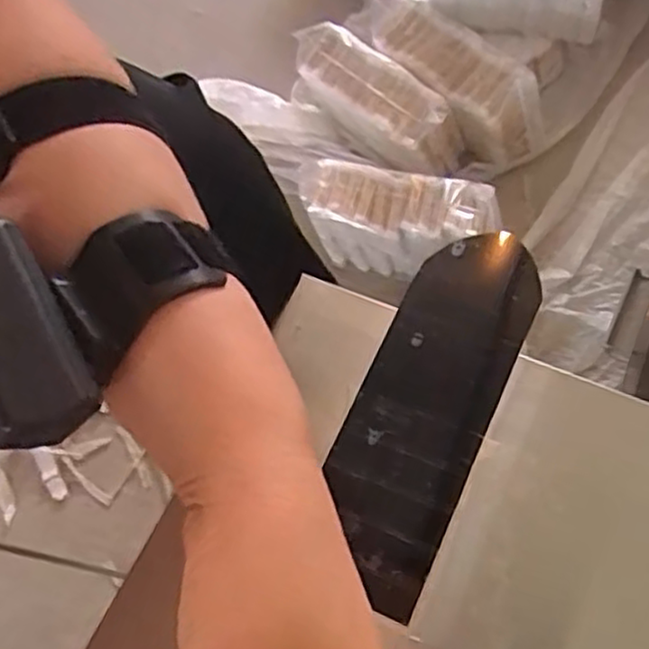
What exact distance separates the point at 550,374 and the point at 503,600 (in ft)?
0.328

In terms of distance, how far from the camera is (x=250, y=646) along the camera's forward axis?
194 millimetres

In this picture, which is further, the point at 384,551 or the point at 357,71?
the point at 357,71

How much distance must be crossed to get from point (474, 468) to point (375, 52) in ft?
2.330

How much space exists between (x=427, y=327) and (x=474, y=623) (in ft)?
0.438

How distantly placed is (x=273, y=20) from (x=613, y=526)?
48.36 inches

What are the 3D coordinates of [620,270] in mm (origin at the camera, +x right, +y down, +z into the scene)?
(353, -62, 803)

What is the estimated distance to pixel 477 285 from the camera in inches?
12.93

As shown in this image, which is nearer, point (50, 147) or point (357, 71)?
point (50, 147)

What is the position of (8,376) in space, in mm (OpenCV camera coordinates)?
(-93, 18, 228)

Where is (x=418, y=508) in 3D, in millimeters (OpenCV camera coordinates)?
(41, 79, 286)

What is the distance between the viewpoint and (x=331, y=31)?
91.0 centimetres

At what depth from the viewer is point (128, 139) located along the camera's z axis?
0.281m

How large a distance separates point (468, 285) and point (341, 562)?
0.524 ft

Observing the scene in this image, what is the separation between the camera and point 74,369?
0.236 metres

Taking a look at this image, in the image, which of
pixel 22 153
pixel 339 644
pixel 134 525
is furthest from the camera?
pixel 134 525

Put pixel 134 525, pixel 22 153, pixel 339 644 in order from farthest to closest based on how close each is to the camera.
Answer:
pixel 134 525 > pixel 22 153 > pixel 339 644

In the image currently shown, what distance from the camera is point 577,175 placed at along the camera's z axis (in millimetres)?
881

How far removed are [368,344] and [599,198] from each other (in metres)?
0.638

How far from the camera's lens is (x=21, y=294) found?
9.51 inches

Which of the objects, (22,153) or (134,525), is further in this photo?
(134,525)

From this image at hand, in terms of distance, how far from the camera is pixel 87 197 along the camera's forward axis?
267 mm

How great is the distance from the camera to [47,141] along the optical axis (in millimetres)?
270
